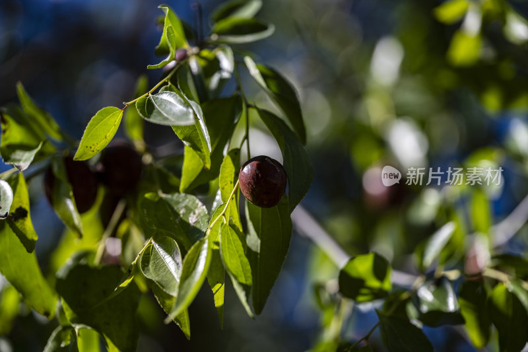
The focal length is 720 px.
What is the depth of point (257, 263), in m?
0.271
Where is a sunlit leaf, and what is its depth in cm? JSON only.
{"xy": [99, 132], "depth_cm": 26.7}
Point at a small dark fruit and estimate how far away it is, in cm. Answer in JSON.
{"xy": [120, 168], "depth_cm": 32.3}
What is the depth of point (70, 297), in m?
0.296
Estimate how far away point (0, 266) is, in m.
0.289
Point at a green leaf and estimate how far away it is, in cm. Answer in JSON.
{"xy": [216, 265], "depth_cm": 26.1}
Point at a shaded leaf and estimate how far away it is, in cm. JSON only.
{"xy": [266, 247], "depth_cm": 27.1}
